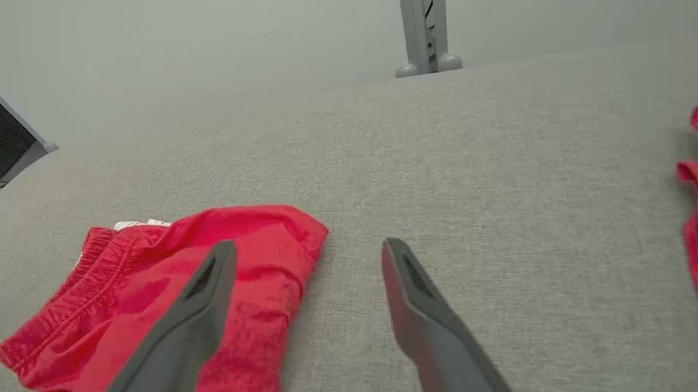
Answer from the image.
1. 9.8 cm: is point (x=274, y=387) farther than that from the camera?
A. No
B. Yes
B. Yes
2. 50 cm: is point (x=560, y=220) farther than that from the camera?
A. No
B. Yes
A. No
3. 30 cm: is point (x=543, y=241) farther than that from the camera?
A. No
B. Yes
A. No
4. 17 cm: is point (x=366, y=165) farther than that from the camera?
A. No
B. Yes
B. Yes
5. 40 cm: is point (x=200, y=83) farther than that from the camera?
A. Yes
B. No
A. Yes
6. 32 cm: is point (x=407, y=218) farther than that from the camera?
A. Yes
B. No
B. No
